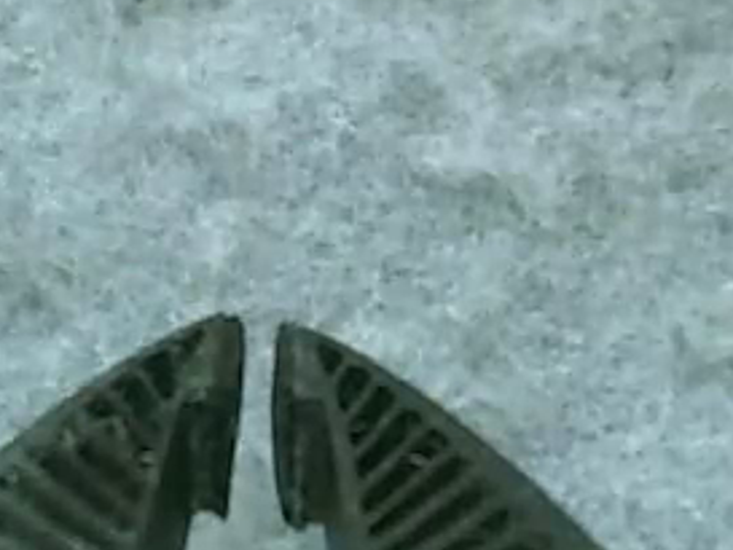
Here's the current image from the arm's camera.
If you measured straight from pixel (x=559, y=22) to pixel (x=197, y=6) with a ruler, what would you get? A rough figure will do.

about 43mm

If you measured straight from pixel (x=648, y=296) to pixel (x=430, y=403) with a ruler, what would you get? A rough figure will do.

about 37mm

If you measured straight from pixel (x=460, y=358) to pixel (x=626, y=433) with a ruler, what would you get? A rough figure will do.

about 20mm

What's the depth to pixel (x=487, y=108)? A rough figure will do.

about 139mm

